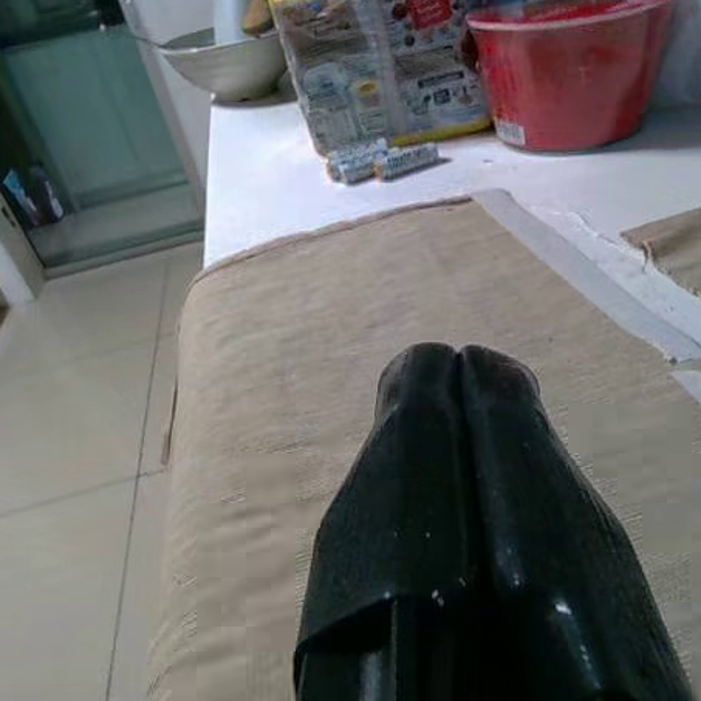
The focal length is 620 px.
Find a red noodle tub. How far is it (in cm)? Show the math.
Location: (568, 62)
Endpoints: (486, 89), (663, 50)
Size in pixels = √((663 - 486)² + (89 - 50)²) = 181 px
Actual size ≈ 11.5 cm
Depth = focal length × actual size / size in pixels = 620 × 11.5 / 181 = 39.4 cm
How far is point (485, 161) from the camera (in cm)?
43.7
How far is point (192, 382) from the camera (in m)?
0.27
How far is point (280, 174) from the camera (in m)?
0.47
